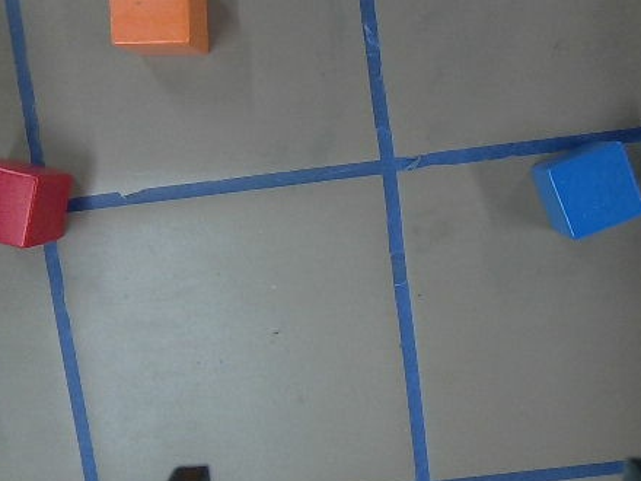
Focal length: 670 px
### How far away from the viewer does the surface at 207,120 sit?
47.9 cm

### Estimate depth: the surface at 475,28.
45.4 cm

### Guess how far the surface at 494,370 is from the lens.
48.5 cm

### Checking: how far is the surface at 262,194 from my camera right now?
48.3 cm

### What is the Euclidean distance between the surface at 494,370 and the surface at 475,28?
24.4 cm

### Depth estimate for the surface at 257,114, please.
47.5 cm

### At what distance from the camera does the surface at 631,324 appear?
47.2 cm

